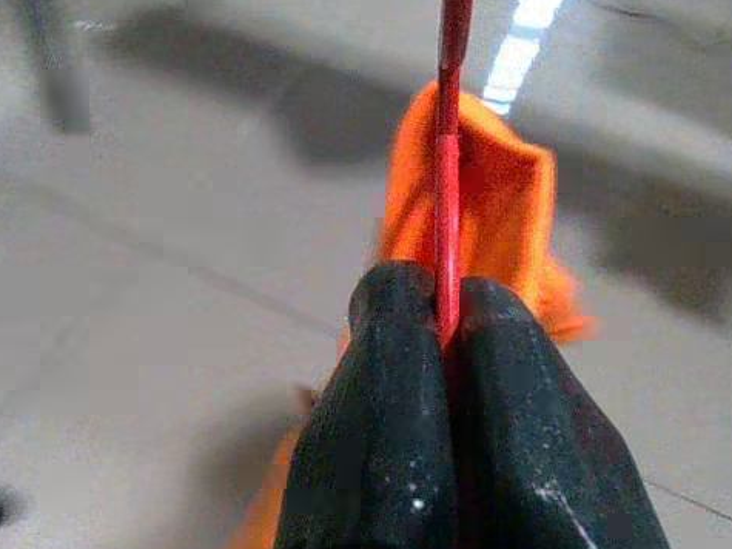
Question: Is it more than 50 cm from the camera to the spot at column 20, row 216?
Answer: Yes

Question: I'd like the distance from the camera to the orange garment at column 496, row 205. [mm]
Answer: 131 mm

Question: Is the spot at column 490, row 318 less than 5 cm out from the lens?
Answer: No

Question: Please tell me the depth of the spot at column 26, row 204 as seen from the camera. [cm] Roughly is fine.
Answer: 96 cm

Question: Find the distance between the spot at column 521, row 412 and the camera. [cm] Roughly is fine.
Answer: 6 cm

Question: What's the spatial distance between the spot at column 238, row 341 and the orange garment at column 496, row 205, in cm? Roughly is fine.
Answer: 79 cm

